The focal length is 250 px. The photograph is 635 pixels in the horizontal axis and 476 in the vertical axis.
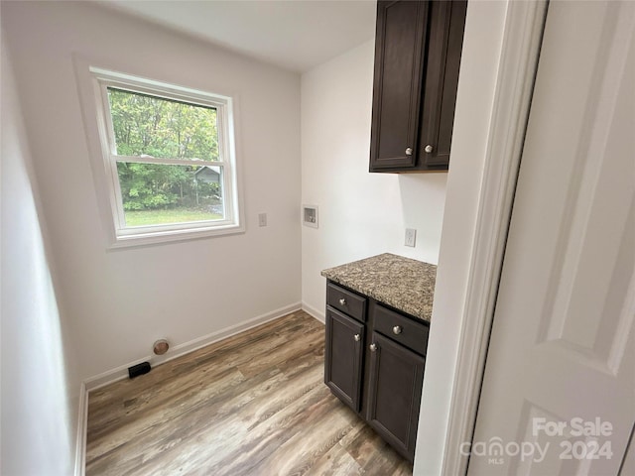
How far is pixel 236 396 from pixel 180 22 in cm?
253

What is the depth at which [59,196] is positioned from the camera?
4.97ft

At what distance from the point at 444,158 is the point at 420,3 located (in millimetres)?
726

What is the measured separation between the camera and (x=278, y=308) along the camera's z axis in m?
2.74

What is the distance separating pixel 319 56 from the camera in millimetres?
2078

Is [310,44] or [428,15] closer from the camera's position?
[428,15]

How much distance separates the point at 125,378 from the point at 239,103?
7.67 ft

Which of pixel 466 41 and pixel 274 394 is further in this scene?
pixel 274 394

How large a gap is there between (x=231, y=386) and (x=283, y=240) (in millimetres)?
1355

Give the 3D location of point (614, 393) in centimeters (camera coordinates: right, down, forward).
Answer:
(69, 36, 59)

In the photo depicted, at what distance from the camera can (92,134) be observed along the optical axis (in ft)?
5.15

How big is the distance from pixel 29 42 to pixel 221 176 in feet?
4.04

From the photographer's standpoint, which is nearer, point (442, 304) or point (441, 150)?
point (442, 304)

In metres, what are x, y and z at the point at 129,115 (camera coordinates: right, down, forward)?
(-1.32, -0.86, 1.78)

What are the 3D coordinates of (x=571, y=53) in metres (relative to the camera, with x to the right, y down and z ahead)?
(0.58, -0.42, 0.58)

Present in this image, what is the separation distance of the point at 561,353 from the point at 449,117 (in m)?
0.99

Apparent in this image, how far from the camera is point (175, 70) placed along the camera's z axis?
1.82 meters

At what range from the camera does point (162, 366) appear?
6.67 feet

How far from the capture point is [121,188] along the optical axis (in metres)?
1.78

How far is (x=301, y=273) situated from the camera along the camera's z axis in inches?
113

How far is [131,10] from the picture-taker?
1.54 m

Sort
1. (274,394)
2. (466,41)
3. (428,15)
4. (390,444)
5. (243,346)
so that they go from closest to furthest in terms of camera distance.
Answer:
(466,41) → (428,15) → (390,444) → (274,394) → (243,346)

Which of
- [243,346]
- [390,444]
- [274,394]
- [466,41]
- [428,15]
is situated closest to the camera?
[466,41]
